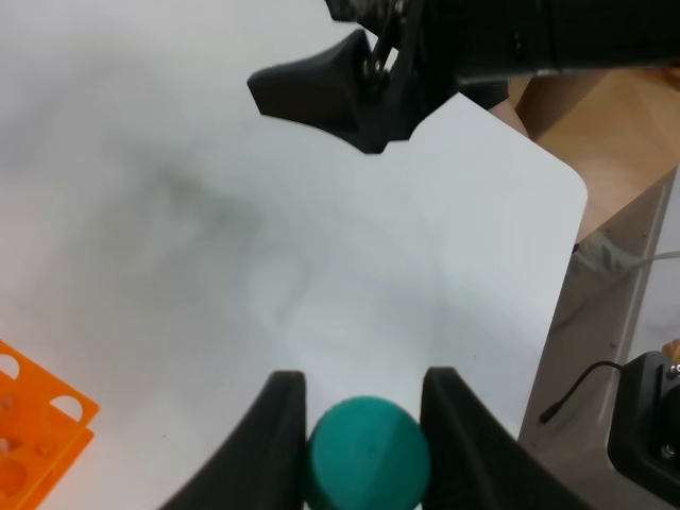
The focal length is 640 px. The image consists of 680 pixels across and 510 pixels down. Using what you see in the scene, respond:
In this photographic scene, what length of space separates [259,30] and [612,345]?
82.3 centimetres

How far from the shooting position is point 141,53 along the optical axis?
46.8 cm

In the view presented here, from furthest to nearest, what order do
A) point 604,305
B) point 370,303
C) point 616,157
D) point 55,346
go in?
1. point 616,157
2. point 604,305
3. point 370,303
4. point 55,346

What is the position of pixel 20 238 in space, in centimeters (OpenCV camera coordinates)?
(-18.7, -1.2, 37.5)

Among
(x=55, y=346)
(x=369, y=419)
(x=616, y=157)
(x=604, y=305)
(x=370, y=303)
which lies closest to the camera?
(x=369, y=419)

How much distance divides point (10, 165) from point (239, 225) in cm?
14.2

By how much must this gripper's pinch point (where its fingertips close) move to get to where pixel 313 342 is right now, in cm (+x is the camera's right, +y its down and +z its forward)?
(-2.4, 2.3, 28.0)

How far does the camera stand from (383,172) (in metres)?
0.494

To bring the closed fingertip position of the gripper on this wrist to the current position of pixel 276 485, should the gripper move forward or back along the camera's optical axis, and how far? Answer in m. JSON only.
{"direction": "back", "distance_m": 0.038}

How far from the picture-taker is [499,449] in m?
0.092

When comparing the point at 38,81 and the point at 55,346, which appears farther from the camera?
the point at 38,81

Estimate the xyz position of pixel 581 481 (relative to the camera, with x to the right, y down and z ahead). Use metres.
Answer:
(0.327, 0.310, 0.904)

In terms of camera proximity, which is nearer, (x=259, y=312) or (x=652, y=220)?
(x=259, y=312)

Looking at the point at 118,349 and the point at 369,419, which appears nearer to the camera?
the point at 369,419

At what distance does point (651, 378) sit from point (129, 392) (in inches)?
13.78

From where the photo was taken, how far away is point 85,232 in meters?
0.388

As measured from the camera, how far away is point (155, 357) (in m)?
0.364

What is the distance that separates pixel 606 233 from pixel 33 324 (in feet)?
4.172

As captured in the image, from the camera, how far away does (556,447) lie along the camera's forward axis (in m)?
1.029

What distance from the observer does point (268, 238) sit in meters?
0.428

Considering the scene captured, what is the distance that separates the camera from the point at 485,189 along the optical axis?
1.729 feet

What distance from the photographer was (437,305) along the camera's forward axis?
0.453 meters

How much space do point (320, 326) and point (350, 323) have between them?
0.83 inches

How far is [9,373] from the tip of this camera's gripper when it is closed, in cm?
24.5

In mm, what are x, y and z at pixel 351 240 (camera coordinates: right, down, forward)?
(4, -13, 452)

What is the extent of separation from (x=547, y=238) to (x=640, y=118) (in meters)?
1.671

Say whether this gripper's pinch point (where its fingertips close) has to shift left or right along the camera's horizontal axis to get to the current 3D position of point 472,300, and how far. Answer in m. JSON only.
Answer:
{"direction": "right", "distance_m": 0.088}
